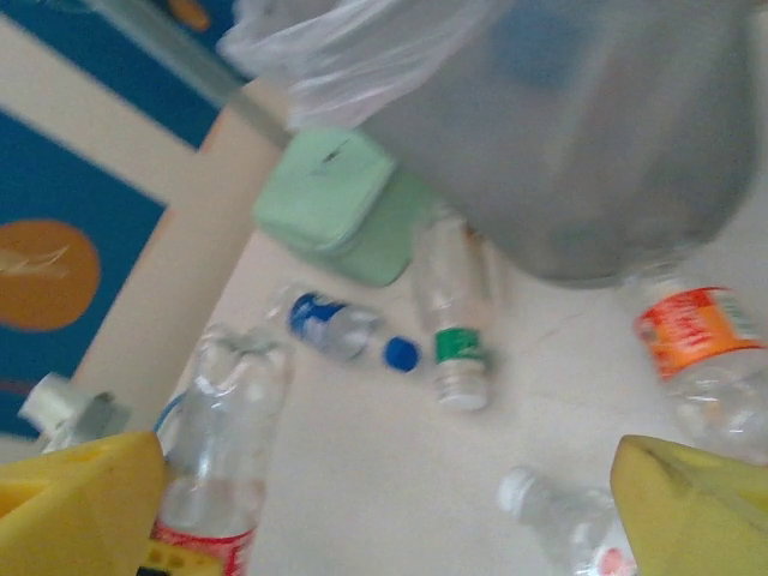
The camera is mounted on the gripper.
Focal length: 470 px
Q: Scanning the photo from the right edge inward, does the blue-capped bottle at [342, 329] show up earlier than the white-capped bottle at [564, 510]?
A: No.
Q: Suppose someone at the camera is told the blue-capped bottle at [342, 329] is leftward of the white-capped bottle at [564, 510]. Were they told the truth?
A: Yes.
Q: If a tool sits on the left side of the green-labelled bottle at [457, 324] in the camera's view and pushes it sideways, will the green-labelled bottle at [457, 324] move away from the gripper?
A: Yes.
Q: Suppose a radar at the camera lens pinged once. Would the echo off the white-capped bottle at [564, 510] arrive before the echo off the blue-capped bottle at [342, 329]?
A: Yes.
